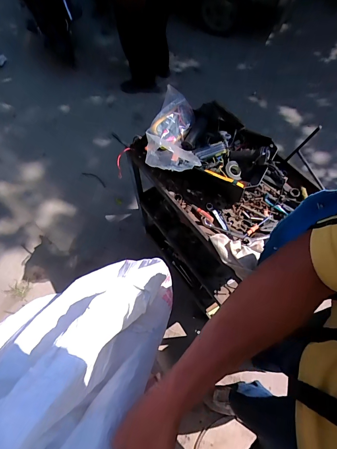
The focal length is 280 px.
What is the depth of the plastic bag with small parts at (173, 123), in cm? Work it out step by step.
Edges: (168, 84), (182, 171)
Actual size ≈ 26.1 cm
Size in the image = √((182 − 168)² + (171 − 84)²) = 88 px
Distance from the camera = focal length × actual size / size in the image = 280 × 26.1 / 88 = 83.0 cm
